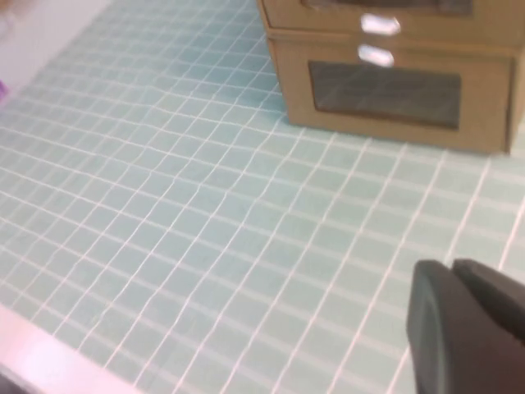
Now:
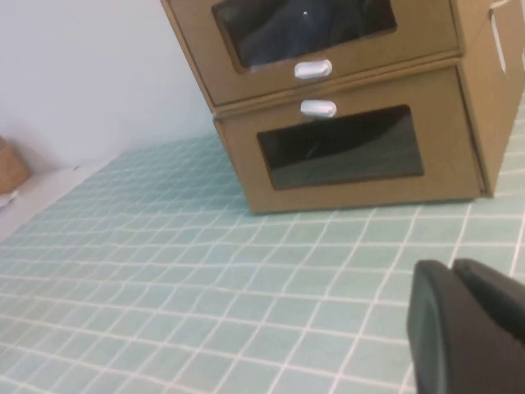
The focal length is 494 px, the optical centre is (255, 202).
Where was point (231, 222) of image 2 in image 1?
[268, 125]
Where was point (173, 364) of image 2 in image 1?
[235, 270]
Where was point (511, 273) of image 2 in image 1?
[512, 240]
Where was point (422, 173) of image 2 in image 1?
[456, 128]
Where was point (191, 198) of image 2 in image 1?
[222, 81]
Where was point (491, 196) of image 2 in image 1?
[508, 153]
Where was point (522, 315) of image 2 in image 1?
on the gripper
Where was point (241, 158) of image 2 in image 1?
[288, 78]
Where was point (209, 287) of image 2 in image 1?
[256, 199]
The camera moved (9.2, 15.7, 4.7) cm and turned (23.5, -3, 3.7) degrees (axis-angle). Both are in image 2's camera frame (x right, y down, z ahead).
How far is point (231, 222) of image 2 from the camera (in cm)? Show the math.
Match in image 1: (268, 125)
Lens distortion: small
Corrected for the turn = (268, 125) rotated by (-23.5, 3, -3.7) degrees = (296, 329)
Parallax in y = 329 - 222 = 107 px
Pixels from centre = 329 - 202 = 127 px
Depth = (focal length * move down - pixels from centre * move ahead) / parallax = (494 * 15.7 - 127 * 4.7) / 107 = (7755.8 - 596.9) / 107 = 7158.9 / 107 = 66.9 cm
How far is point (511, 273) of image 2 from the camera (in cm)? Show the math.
Match in image 1: (512, 240)
Lens distortion: small
Corrected for the turn = (512, 240) rotated by (-23.5, 3, -3.7) degrees = (590, 447)
Parallax in y = 447 - 273 = 174 px
Pixels from centre = 447 - 202 = 245 px
Depth = (focal length * move down - pixels from centre * move ahead) / parallax = (494 * 15.7 - 245 * 4.7) / 174 = (7755.8 - 1151.5) / 174 = 6604.3 / 174 = 38.0 cm
